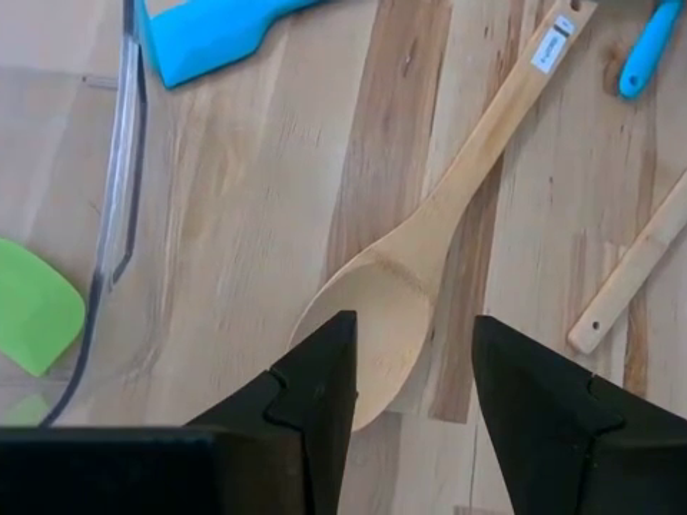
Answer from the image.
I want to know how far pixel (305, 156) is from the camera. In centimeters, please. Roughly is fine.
25 cm.

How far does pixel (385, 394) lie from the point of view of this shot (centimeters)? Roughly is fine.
23 cm.

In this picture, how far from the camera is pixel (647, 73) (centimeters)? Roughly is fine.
27 cm.

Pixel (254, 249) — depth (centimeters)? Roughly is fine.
24 cm.

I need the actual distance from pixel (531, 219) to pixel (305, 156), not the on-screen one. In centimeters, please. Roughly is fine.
13 cm.

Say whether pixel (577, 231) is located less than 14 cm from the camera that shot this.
No.

